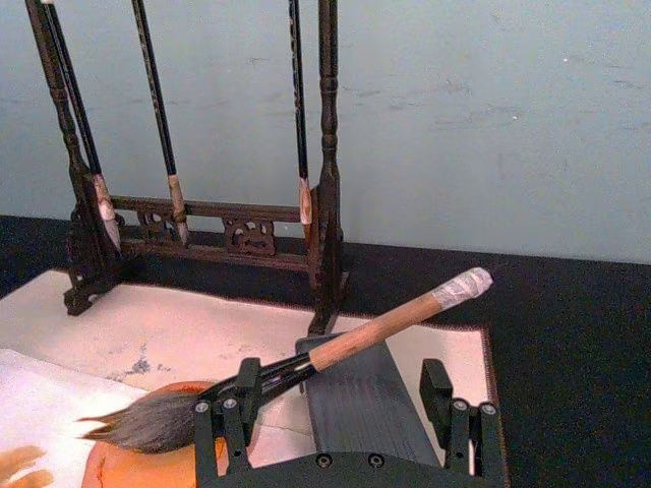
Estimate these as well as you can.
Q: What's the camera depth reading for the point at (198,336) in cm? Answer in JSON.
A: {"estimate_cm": 36.2}
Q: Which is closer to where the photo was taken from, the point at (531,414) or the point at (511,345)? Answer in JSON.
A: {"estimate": "point at (531,414)"}
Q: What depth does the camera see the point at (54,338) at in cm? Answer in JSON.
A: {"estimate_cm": 37.0}
